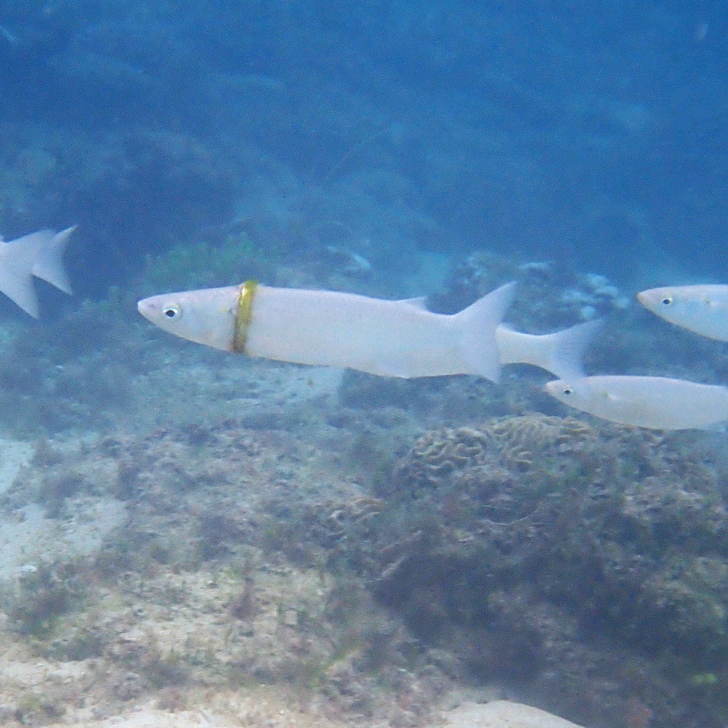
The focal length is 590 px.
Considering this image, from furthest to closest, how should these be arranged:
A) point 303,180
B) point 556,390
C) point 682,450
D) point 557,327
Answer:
point 303,180, point 557,327, point 682,450, point 556,390

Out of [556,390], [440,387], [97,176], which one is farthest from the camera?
[97,176]

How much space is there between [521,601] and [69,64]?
23.5m

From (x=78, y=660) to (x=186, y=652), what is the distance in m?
0.74

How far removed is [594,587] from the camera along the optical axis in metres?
4.39

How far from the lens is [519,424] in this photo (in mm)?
6855

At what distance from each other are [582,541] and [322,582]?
7.04 ft

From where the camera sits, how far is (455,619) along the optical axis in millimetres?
4660

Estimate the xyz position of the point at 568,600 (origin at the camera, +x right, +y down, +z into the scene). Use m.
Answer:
(1.56, 1.79, 4.47)

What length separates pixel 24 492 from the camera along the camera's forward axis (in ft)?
25.5

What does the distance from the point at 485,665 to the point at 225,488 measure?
3.70 meters

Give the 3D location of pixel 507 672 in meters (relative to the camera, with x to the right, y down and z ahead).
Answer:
(1.10, 2.36, 4.50)

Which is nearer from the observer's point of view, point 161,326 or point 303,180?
point 161,326

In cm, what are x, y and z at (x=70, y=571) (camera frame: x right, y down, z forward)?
(-248, 176, 497)

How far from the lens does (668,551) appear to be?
170 inches

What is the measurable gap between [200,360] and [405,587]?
8398mm

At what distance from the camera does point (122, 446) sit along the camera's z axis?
8445mm

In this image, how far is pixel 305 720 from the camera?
12.0 feet

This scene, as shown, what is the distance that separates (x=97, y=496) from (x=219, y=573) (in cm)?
331

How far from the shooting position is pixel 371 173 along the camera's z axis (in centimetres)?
2694

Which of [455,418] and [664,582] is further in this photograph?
[455,418]

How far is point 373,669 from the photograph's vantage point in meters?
4.22

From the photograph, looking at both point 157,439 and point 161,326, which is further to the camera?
point 157,439
